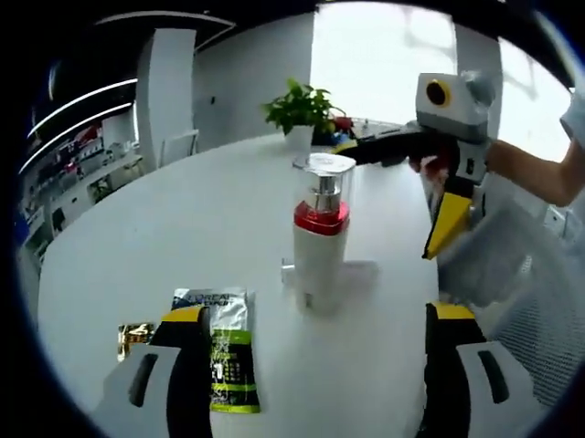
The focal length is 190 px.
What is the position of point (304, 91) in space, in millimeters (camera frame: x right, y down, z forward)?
(-40, -684, 825)

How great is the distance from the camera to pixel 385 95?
1.642m

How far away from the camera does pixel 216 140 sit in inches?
102.41

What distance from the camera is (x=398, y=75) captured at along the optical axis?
146.3 centimetres

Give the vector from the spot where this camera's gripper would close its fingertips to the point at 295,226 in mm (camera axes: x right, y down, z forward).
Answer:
(-10, -49, 22)

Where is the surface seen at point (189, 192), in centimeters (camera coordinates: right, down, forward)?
(-35.8, -9.2, 47.6)

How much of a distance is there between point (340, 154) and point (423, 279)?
215 millimetres

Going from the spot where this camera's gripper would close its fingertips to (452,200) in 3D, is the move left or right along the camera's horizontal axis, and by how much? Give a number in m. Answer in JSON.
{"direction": "right", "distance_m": 0.098}

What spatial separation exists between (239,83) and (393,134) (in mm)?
2869

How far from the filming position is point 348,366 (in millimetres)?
153

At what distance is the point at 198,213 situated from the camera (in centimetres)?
38.0

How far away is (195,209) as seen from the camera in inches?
15.67

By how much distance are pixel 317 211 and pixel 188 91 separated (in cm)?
296.3

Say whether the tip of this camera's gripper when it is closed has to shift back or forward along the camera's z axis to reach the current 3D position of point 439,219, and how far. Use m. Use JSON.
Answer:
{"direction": "back", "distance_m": 0.018}

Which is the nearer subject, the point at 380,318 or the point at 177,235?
the point at 380,318

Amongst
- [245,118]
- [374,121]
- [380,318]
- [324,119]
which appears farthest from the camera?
[245,118]

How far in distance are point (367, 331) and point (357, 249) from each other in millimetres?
144

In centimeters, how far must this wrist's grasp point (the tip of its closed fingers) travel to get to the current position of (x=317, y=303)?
6.9

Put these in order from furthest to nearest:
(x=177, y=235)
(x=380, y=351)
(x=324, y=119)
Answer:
(x=324, y=119) > (x=177, y=235) > (x=380, y=351)

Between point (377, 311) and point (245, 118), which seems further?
point (245, 118)

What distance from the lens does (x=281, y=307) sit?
0.702 ft

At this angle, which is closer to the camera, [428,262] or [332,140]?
[428,262]

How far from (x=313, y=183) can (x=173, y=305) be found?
236 millimetres

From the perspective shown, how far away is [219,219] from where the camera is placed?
0.365m

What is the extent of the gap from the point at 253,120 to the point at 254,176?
2235 millimetres

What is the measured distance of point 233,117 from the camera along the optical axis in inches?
91.88

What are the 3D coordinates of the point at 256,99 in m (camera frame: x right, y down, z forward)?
(-0.756, -1.679, 2.134)
